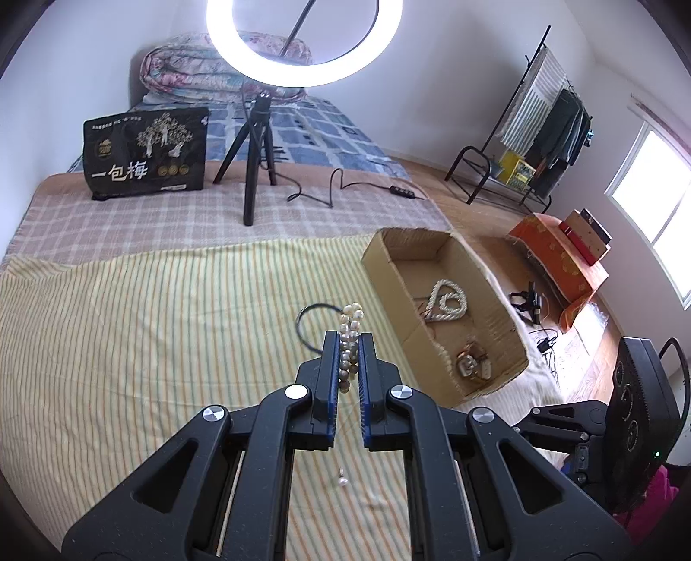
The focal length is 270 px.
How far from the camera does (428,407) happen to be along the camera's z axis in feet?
0.233

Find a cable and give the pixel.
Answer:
[341,186]

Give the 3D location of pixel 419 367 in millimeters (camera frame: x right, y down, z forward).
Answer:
(85, 110, 289)

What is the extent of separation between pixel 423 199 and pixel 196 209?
1.770 feet

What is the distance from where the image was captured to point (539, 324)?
1.053 metres

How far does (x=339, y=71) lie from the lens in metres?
0.300

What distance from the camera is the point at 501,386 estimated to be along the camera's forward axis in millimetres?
259

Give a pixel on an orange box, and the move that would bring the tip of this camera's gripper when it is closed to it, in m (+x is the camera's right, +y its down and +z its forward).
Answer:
[557, 259], offset (1.310, -0.116, 1.142)

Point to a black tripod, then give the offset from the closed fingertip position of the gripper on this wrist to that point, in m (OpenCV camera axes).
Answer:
(255, 147), offset (-0.136, -0.221, 0.218)

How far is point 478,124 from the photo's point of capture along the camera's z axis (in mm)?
1833

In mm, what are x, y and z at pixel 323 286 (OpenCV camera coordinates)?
(-31, 18, 352)

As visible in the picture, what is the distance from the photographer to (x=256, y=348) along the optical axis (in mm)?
261

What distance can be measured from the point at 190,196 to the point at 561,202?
336.4 centimetres

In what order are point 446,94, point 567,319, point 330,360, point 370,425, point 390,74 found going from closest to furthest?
point 370,425, point 330,360, point 567,319, point 390,74, point 446,94

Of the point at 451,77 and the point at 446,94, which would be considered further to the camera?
the point at 446,94

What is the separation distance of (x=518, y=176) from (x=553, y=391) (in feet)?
6.932

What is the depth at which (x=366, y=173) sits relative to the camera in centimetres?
65.4

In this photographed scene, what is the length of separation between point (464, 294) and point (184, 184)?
0.516 meters

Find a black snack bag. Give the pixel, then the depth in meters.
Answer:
[145, 156], 0.308 meters

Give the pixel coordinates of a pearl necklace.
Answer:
[349, 345]

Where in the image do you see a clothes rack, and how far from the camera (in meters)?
[540, 143], 1.618 meters

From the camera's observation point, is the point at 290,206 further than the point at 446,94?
No

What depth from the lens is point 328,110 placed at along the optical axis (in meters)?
1.156
